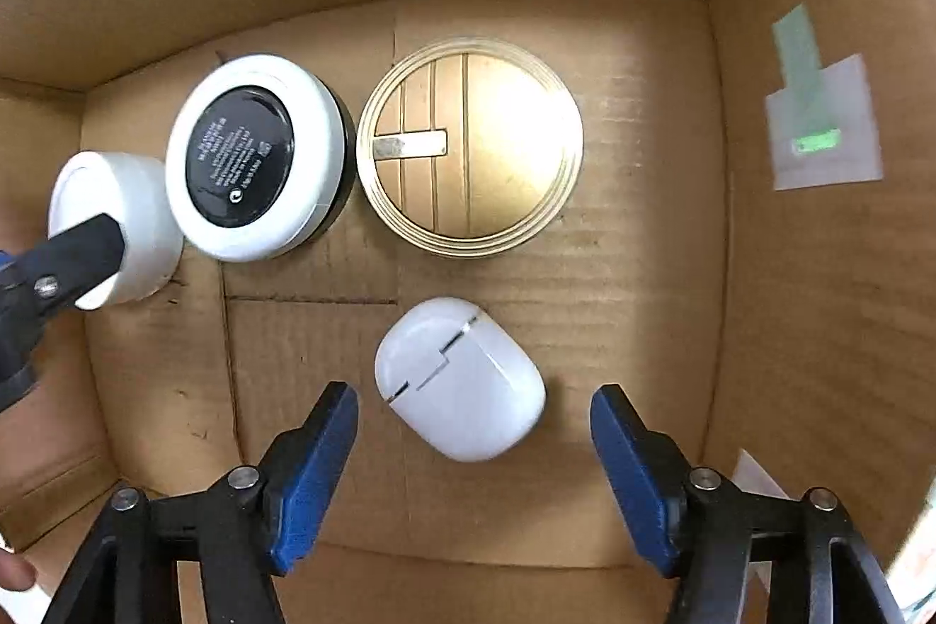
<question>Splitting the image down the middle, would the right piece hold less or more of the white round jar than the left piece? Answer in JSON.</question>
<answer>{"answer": "less"}</answer>
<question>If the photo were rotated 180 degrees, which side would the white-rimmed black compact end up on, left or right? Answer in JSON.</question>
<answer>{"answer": "right"}</answer>
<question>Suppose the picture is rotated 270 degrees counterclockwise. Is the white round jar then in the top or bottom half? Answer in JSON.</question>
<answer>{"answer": "top"}</answer>
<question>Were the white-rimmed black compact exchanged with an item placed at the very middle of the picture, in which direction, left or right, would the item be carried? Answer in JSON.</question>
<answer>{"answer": "left"}</answer>
